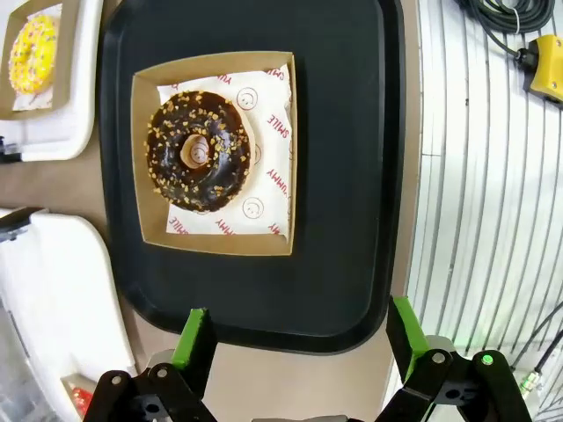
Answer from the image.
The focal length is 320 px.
[request] Please tell me the depth of the large flat black tray at (334, 175) as seen from the camera.
[reply] Around 24 centimetres.
[request] Please tell me the depth of pixel (461, 89) as seen from the camera.
[reply] Around 31 centimetres.
[request] Please tell me the depth of pixel (27, 364) as seen from the camera.
[reply] Around 41 centimetres.
[request] Please tell me the depth of pixel (488, 205) as seen from the camera.
[reply] Around 33 centimetres.
[request] Please tell me the depth of pixel (171, 325) as seen from the camera.
[reply] Around 31 centimetres.
[request] Please tell me the depth of pixel (290, 41) as seen from the camera.
[reply] Around 22 centimetres.
[request] Tell me the distance from the viewpoint to pixel (419, 385).
[reply] The depth is 7 centimetres.
[request] If you stretched a string from pixel (27, 364) straight to the large flat black tray at (334, 175), how long would it be?
[reply] About 63 centimetres, straight-line.
